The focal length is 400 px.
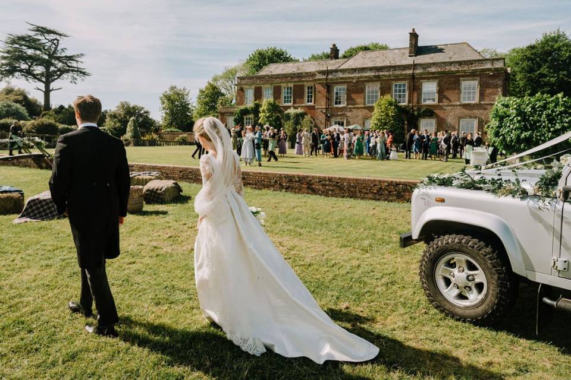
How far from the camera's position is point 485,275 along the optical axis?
3881 mm

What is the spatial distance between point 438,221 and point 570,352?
1.60 metres

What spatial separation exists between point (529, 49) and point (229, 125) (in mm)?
37752

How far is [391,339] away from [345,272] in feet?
5.92

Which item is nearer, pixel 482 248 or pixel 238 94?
pixel 482 248

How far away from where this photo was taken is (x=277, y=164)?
19.5 meters

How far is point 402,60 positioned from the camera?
3859 cm

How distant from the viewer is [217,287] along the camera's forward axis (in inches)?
146

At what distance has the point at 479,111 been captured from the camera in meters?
34.4

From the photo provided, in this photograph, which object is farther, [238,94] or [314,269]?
[238,94]

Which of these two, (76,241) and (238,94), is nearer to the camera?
(76,241)

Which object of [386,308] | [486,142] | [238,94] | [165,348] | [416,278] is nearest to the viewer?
[165,348]

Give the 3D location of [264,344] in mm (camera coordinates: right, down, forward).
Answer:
(-180, 1357, 3516)

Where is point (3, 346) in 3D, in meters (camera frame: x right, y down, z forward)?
(-2.51, 1.40, 3.56)

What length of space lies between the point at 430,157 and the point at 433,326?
23751 millimetres

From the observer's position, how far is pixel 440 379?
3.13m

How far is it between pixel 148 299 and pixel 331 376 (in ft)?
8.13

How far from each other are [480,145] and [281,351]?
23.0 m

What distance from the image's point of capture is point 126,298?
464 centimetres

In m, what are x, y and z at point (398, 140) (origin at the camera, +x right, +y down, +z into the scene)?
(9.94, -4.38, 35.28)

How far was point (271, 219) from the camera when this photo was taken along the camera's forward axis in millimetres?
8547

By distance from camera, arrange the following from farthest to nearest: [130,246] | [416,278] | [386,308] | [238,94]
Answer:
[238,94]
[130,246]
[416,278]
[386,308]

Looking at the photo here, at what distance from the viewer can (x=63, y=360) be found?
11.1 feet
